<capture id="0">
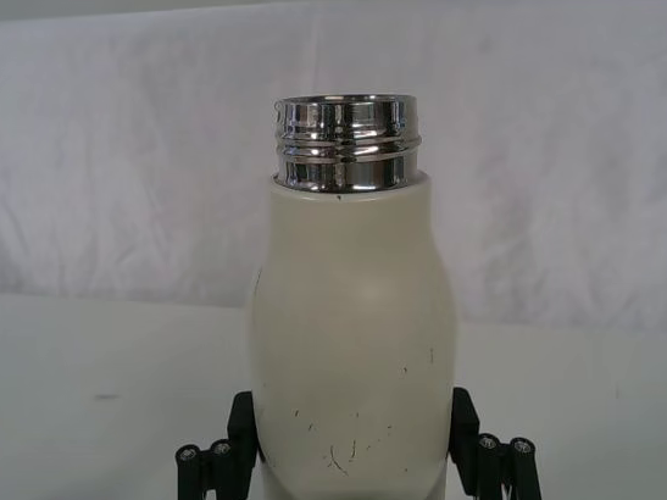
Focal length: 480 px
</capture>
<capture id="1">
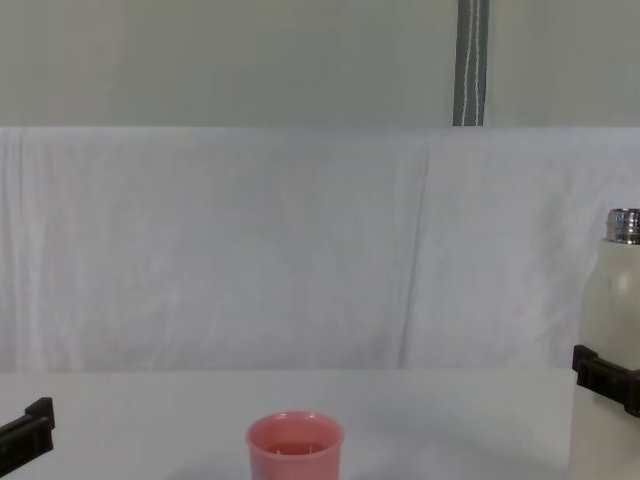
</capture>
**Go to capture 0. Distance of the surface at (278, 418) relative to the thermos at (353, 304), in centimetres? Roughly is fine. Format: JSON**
{"estimate_cm": 5}

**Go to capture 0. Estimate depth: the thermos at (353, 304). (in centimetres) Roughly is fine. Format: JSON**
{"estimate_cm": 13}

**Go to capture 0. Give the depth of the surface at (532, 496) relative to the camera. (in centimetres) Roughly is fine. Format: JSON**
{"estimate_cm": 14}

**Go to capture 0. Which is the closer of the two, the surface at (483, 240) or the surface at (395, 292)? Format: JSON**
{"estimate": "surface at (395, 292)"}

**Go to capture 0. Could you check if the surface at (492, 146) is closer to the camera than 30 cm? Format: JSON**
{"estimate": false}

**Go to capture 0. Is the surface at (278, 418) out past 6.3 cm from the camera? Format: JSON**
{"estimate": true}

